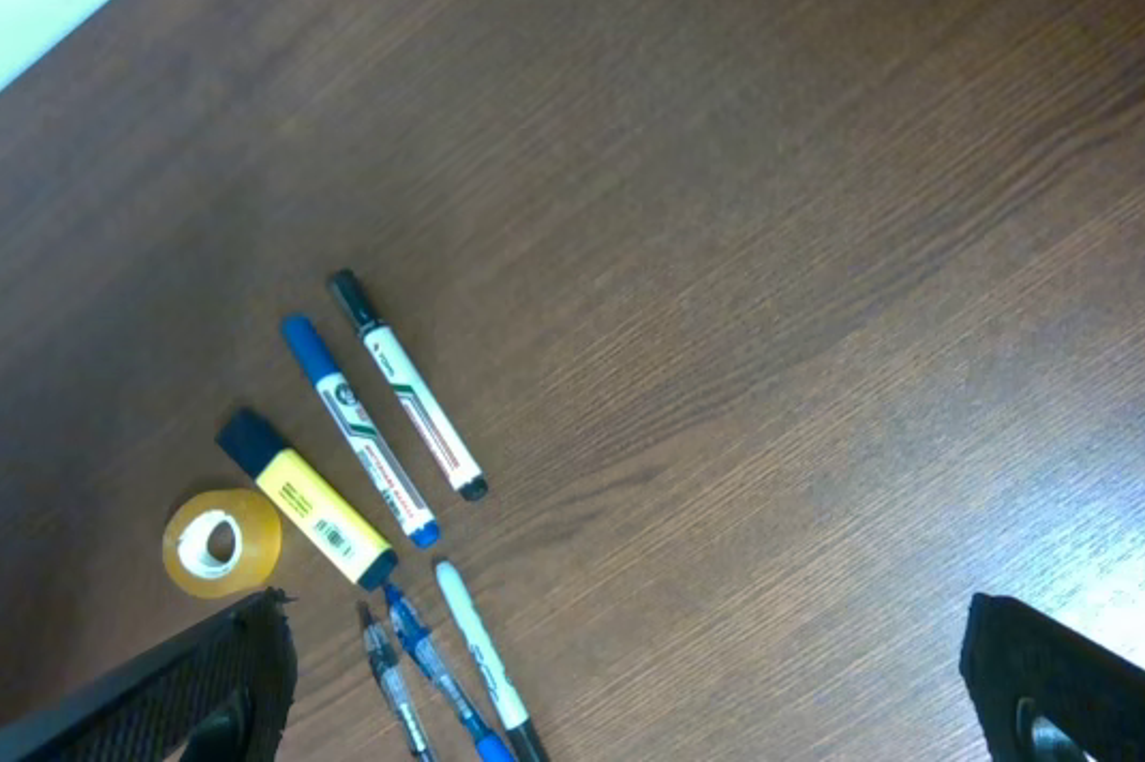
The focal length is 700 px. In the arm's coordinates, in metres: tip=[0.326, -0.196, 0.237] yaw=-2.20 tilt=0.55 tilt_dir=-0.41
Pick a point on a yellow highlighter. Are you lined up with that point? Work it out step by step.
Yellow highlighter: at (349, 540)
Spot straight below the gripper: (707, 499)
Error right in the picture ≈ -0.178 m
Error up in the picture ≈ -0.022 m
Picture right, in the arm's axes = (cos(yaw), sin(yaw)) = (cos(-2.20), sin(-2.20)) = (-0.589, -0.808)
Picture up, in the arm's axes = (-sin(yaw), cos(yaw)) = (0.808, -0.589)
Move = error right * picture right + error up * picture up = -0.178 * (-0.589, -0.808) + (-0.022) * (0.808, -0.589) = (0.087, 0.157) m
Goal = tip + move = (0.326, -0.196) + (0.087, 0.157) = (0.413, -0.039) m
Length of the move = sqrt(0.087^2 + 0.157^2) = 0.179 m
Lined up (within 0.02 m)? 0.179 >= 0.02, so no
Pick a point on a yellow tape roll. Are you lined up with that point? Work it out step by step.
Yellow tape roll: at (236, 508)
Spot straight below the gripper: (707, 499)
Error right in the picture ≈ -0.240 m
Error up in the picture ≈ -0.008 m
Picture right, in the arm's axes = (cos(yaw), sin(yaw)) = (cos(-2.20), sin(-2.20)) = (-0.589, -0.808)
Picture up, in the arm's axes = (-sin(yaw), cos(yaw)) = (0.808, -0.589)
Move = error right * picture right + error up * picture up = -0.240 * (-0.589, -0.808) + (-0.008) * (0.808, -0.589) = (0.135, 0.199) m
Goal = tip + move = (0.326, -0.196) + (0.135, 0.199) = (0.461, 0.003) m
Length of the move = sqrt(0.135^2 + 0.199^2) = 0.240 m
Lined up (within 0.02 m)? 0.240 >= 0.02, so no
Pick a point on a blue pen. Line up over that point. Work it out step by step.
Blue pen: at (411, 634)
Spot straight below the gripper: (707, 499)
Error right in the picture ≈ -0.148 m
Error up in the picture ≈ -0.070 m
Picture right, in the arm's axes = (cos(yaw), sin(yaw)) = (cos(-2.20), sin(-2.20)) = (-0.589, -0.808)
Picture up, in the arm's axes = (-sin(yaw), cos(yaw)) = (0.808, -0.589)
Move = error right * picture right + error up * picture up = -0.148 * (-0.589, -0.808) + (-0.070) * (0.808, -0.589) = (0.031, 0.161) m
Goal = tip + move = (0.326, -0.196) + (0.031, 0.161) = (0.357, -0.035) m
Length of the move = sqrt(0.031^2 + 0.161^2) = 0.164 m
Lined up before moving (within 0.02 m)? 0.164 >= 0.02, so no
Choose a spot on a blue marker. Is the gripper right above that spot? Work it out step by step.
Blue marker: at (392, 482)
Spot straight below the gripper: (707, 499)
Error right in the picture ≈ -0.156 m
Error up in the picture ≈ 0.007 m
Picture right, in the arm's axes = (cos(yaw), sin(yaw)) = (cos(-2.20), sin(-2.20)) = (-0.589, -0.808)
Picture up, in the arm's axes = (-sin(yaw), cos(yaw)) = (0.808, -0.589)
Move = error right * picture right + error up * picture up = -0.156 * (-0.589, -0.808) + 0.007 * (0.808, -0.589) = (0.098, 0.122) m
Goal = tip + move = (0.326, -0.196) + (0.098, 0.122) = (0.424, -0.074) m
Length of the move = sqrt(0.098^2 + 0.122^2) = 0.156 m
Lined up (within 0.02 m)? 0.156 >= 0.02, so no
